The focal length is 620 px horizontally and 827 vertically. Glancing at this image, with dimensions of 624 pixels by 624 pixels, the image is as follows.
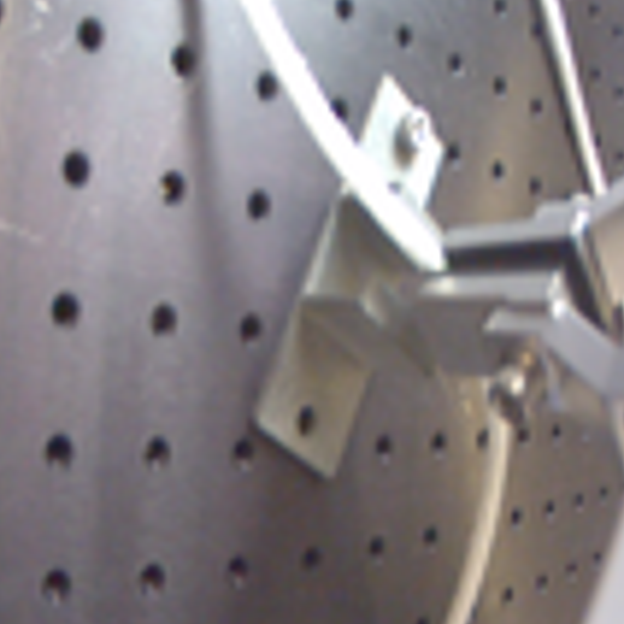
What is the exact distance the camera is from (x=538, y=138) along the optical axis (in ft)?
0.767

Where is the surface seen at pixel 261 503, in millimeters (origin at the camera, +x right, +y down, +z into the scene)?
(-14, 39, 166)

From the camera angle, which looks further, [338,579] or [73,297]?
[338,579]

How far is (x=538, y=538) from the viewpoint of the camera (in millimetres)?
244

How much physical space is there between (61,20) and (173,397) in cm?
7.4

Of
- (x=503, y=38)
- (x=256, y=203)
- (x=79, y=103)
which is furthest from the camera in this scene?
(x=503, y=38)

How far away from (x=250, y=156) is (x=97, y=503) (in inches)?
3.02

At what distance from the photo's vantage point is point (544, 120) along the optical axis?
0.776 ft

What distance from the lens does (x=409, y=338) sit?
15.6 centimetres

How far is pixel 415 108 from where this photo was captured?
0.623 feet

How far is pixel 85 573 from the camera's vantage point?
13.8cm

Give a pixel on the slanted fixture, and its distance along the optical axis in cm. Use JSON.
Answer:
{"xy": [344, 303], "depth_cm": 15.3}

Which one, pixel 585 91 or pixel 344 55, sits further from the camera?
pixel 585 91

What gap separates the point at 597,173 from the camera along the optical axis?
0.254m

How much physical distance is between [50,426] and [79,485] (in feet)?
0.042

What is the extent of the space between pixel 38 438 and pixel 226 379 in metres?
0.050

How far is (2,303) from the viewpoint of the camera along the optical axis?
0.125 m

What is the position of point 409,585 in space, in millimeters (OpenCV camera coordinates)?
(33, 70, 200)
